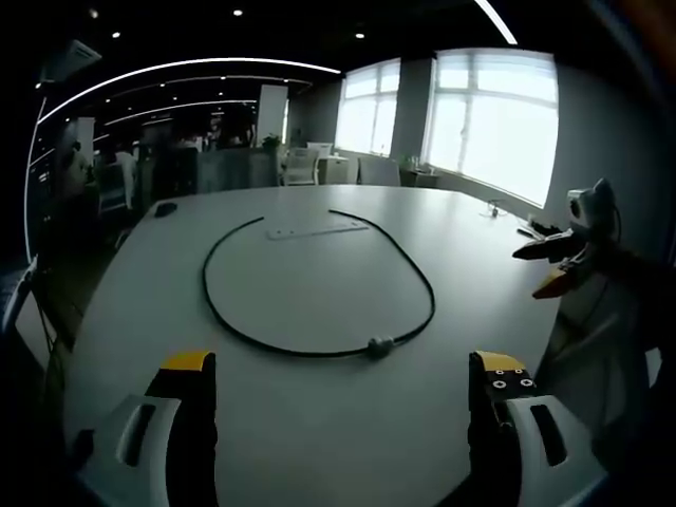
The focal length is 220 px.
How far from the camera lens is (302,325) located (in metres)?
0.30

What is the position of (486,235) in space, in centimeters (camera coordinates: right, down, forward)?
(61.3, -8.6, 80.4)

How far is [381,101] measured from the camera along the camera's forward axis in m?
3.35

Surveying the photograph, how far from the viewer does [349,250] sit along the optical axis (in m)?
0.52

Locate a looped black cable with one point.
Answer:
[205,283]

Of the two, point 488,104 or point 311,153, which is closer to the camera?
point 488,104

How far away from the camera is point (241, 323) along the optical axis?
28.6 centimetres

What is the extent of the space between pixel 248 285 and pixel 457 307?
0.38 m

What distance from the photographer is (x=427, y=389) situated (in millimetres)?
222

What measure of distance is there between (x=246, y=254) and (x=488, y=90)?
10.142 feet

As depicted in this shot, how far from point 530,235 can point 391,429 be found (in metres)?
1.40

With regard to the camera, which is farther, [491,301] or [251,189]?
[251,189]

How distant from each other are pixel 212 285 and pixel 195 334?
4.54 inches

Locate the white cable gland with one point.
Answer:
[377,342]

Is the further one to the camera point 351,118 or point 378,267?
point 351,118

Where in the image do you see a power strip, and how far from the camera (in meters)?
(301, 231), 0.595 meters

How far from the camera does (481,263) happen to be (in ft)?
1.79

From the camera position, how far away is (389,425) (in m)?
0.18

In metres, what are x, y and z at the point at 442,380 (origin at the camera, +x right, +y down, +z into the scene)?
(0.128, 0.160, 0.232)

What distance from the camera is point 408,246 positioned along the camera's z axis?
58.6 centimetres
